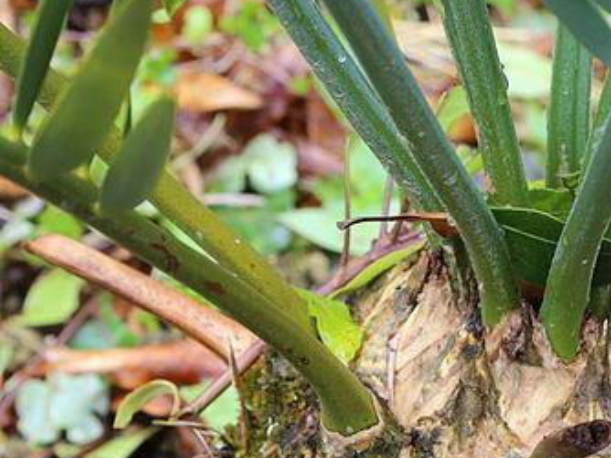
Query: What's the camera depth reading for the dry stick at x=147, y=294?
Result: around 37.4 in
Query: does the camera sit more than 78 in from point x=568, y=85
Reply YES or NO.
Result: NO
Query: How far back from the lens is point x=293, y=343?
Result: around 31.2 in
